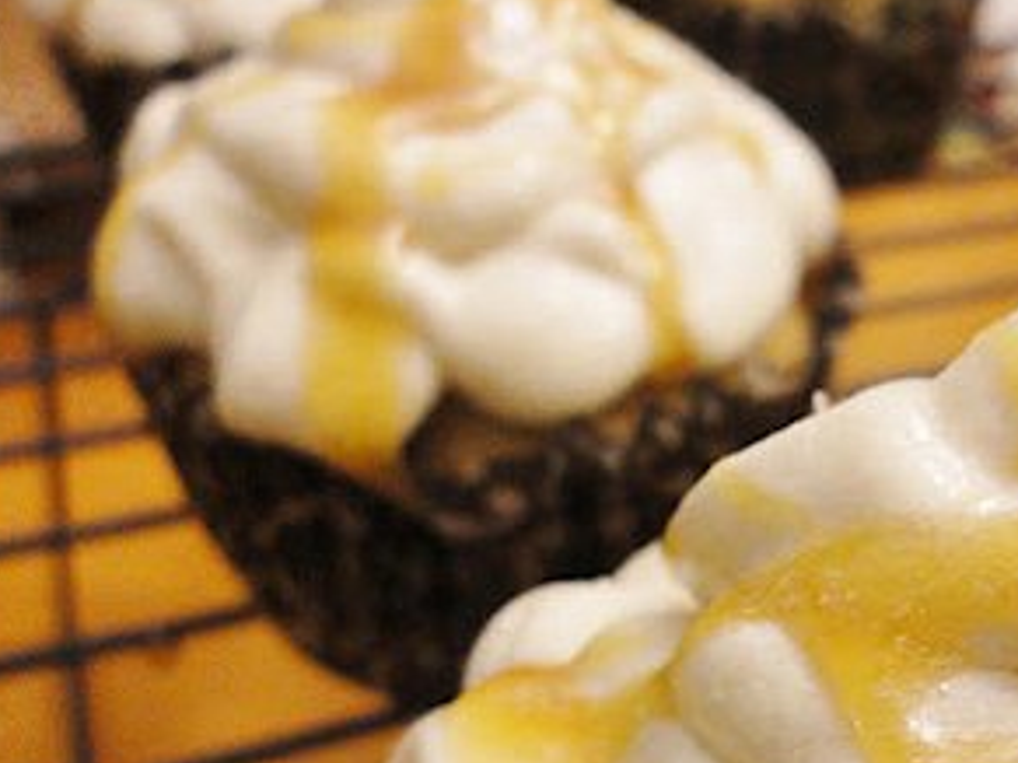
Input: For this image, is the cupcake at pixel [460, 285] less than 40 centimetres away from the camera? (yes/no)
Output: yes
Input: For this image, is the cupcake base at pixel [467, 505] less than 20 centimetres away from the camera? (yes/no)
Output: no
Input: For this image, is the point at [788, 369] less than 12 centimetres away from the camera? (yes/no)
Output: no
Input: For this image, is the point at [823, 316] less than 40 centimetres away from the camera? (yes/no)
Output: yes
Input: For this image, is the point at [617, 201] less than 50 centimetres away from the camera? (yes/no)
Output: yes
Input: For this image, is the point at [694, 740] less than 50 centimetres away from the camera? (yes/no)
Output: yes
